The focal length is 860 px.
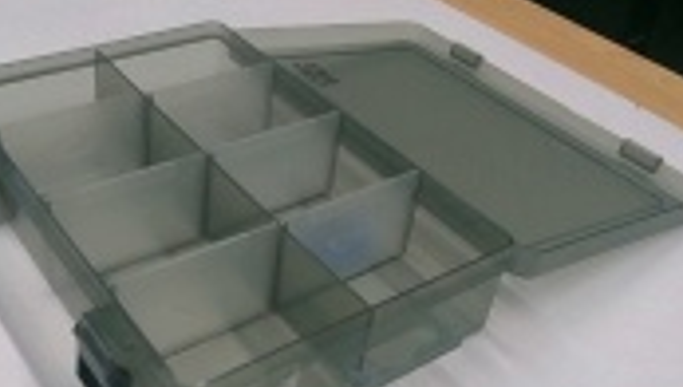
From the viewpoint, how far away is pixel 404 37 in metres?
0.496

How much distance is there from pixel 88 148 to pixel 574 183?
215 mm

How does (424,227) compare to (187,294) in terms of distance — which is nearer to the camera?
(187,294)

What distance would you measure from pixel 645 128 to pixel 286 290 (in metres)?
0.247

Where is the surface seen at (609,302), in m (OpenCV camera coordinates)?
(0.104, 0.042, 0.342)

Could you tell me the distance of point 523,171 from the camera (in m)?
0.401

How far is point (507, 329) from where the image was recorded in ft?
1.058

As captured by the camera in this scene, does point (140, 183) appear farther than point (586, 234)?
No

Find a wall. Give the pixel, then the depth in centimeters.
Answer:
[353, 246], 31.8 centimeters

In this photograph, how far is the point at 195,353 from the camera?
0.944 ft

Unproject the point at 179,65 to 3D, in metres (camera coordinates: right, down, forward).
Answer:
(-0.077, -0.061, 0.402)

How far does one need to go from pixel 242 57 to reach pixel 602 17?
1.377m

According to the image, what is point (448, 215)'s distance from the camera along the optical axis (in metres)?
0.316

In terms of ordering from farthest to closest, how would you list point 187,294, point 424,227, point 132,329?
point 424,227
point 187,294
point 132,329

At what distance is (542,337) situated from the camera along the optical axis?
0.321 m

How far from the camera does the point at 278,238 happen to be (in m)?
0.289

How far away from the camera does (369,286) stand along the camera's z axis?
32.8 cm

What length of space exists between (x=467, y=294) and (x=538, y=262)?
3.7cm
